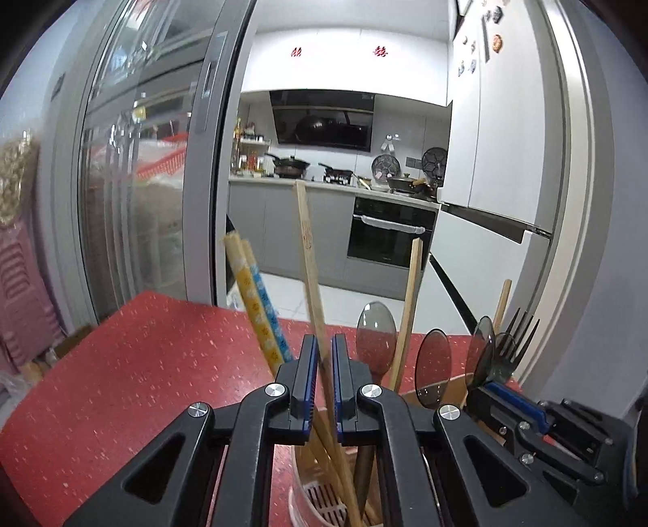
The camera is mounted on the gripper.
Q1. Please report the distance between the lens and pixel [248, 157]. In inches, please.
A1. Roughly 82.7 in from the viewpoint.

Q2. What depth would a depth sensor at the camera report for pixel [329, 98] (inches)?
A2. Estimated at 64.5 in.

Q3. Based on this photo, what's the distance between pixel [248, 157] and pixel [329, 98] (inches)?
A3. Around 37.4 in.

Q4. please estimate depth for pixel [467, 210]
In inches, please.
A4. Its depth is about 30.6 in.

